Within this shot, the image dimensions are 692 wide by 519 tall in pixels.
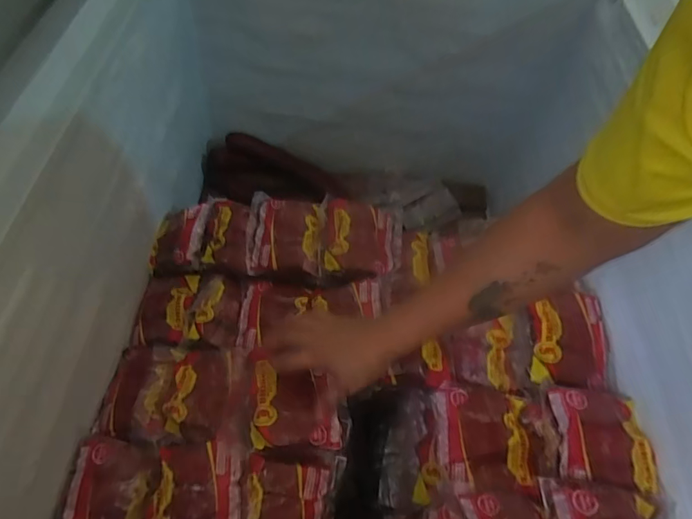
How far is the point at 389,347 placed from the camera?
458 mm

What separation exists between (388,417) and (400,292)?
0.597 feet

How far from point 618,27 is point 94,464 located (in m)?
0.853

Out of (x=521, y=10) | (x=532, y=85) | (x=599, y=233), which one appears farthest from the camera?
(x=532, y=85)

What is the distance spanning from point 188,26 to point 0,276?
53.6 cm

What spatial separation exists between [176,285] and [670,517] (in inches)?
24.69

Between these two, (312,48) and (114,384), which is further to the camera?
(312,48)

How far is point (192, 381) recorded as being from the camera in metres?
0.528

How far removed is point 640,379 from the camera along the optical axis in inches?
20.93

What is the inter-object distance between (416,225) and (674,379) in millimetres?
493

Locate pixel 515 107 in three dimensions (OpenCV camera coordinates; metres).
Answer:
(0.296, -0.268, 0.860)

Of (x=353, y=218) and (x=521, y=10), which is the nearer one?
(x=353, y=218)

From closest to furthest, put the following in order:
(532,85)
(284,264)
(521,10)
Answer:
1. (284,264)
2. (521,10)
3. (532,85)

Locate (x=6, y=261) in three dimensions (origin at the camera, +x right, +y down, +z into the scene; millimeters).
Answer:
(-285, 1, 355)

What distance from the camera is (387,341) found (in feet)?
1.496

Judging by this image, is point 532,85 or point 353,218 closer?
point 353,218

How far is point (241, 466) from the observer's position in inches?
18.73

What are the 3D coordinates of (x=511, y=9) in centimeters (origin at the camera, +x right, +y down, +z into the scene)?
(24.8, -38.2, 74.8)

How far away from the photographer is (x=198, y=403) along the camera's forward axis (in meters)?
0.515

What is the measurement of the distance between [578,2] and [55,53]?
2.388 ft

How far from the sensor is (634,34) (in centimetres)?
64.4

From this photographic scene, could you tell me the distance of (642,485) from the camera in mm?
476

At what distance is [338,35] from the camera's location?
773 mm
